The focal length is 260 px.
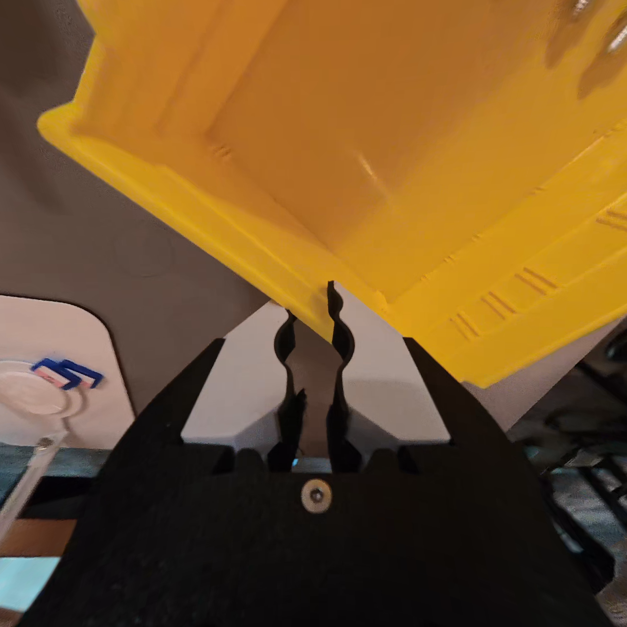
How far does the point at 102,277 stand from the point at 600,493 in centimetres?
273.0

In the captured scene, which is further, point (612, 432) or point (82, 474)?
point (612, 432)

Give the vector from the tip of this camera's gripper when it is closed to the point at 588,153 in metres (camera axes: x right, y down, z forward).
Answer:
(0.179, -0.089, 0.019)

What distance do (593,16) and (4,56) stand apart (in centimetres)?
31.0

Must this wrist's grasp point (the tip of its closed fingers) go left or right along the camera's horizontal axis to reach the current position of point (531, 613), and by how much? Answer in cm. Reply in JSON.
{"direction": "right", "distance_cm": 3.1}

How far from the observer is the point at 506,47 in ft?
0.476

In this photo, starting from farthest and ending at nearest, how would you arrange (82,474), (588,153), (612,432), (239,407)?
1. (612,432)
2. (82,474)
3. (588,153)
4. (239,407)

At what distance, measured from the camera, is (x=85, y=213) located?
0.182 metres

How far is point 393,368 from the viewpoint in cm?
8.3

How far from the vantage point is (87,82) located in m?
0.075

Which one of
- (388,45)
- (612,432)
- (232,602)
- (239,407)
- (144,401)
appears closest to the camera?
(232,602)

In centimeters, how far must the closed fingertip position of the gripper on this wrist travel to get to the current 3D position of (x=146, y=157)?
9.3

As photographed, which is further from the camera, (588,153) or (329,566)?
(588,153)

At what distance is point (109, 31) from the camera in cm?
6.9

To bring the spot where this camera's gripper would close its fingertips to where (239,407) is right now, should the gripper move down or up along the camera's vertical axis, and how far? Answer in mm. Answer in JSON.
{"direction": "down", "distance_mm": 40}

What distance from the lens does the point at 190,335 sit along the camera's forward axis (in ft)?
0.811

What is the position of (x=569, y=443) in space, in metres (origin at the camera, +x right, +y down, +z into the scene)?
(1.687, 0.857, 1.733)

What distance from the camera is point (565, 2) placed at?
0.136 metres

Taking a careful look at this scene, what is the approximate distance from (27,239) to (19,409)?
0.208 metres

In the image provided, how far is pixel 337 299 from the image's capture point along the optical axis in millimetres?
119

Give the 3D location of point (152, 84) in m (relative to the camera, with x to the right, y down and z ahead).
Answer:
(-0.056, -0.080, 0.092)

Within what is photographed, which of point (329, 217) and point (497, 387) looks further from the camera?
point (497, 387)

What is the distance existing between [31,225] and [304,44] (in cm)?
21.4

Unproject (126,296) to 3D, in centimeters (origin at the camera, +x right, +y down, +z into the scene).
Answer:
(-15.6, -1.4, 22.0)

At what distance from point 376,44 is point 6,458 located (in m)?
2.176

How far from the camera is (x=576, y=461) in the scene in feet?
6.028

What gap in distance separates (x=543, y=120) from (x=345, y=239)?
0.460 feet
